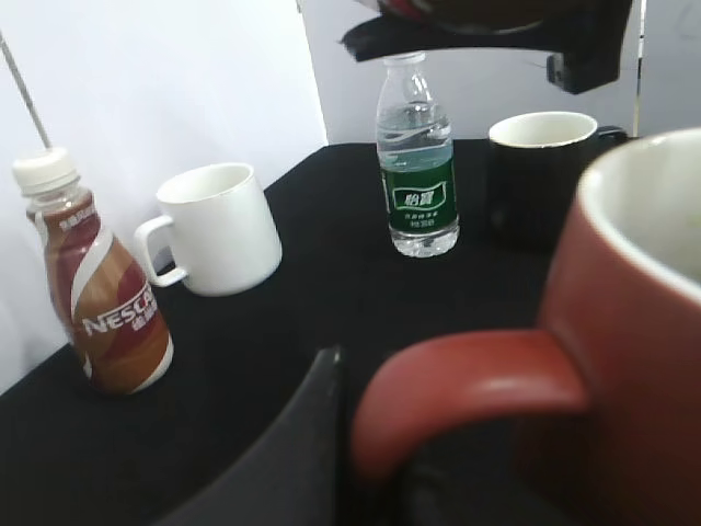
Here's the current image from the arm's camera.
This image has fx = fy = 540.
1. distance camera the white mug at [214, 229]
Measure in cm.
43.9 centimeters
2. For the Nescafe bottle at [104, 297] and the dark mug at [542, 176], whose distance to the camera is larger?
the dark mug
